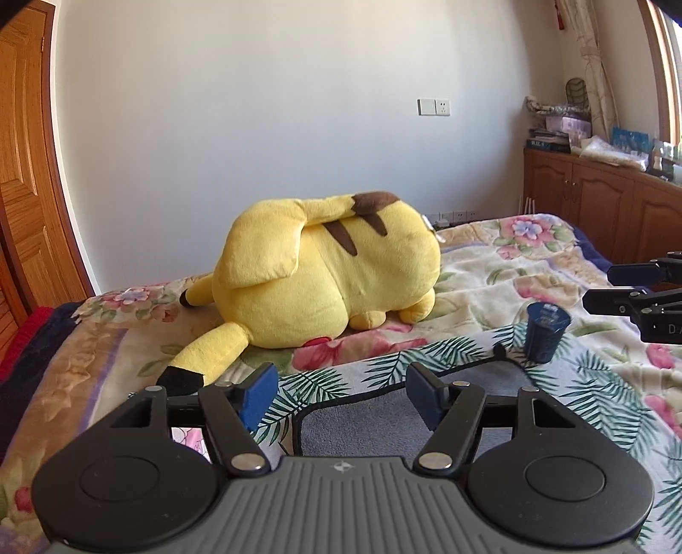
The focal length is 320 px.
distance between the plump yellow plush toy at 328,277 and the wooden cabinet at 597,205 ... 135 cm
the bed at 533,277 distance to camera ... 61 cm
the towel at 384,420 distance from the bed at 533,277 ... 50 cm
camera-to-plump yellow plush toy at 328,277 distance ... 48 cm
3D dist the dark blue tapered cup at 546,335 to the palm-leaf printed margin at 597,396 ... 11 cm
